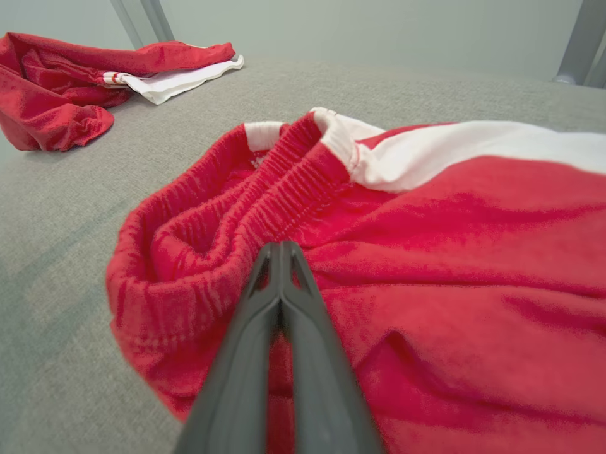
the spot at pixel (5, 96) distance to camera ... 24.1 cm.
far object the spot at pixel (332, 91) vs the spot at pixel (531, 141) ... The spot at pixel (332, 91).
larger camera distance the elastic waistband at (269, 190) or the spot at pixel (588, 64) ... The spot at pixel (588, 64).
foreground pick, the spot at pixel (71, 265) vs the spot at pixel (302, 74) ... The spot at pixel (71, 265).
camera-to-spot at pixel (226, 130) distance ... 24.3 cm.
the spot at pixel (226, 130) distance from the elastic waistband at (269, 190) ... 15.1 cm.
the spot at pixel (332, 91) to the spot at pixel (531, 141) straight line ... 17.9 cm.
the spot at pixel (5, 96) distance from the spot at pixel (302, 74) ... 27.0 cm.
